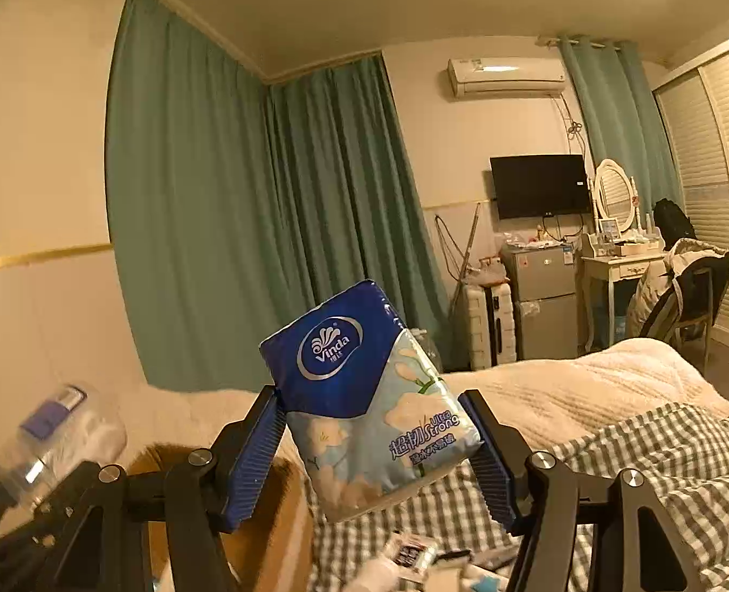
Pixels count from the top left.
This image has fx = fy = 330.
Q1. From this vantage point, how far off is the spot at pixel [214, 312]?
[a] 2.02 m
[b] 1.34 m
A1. [b]

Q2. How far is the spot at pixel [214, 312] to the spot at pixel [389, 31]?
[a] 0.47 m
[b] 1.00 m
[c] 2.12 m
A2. [c]

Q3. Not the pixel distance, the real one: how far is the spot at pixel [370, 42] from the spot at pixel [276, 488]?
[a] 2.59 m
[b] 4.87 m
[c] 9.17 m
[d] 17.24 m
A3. [a]

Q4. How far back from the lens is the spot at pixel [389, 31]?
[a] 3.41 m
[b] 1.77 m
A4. [b]

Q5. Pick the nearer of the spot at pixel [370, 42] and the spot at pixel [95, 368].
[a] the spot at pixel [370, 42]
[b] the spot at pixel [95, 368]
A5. [b]

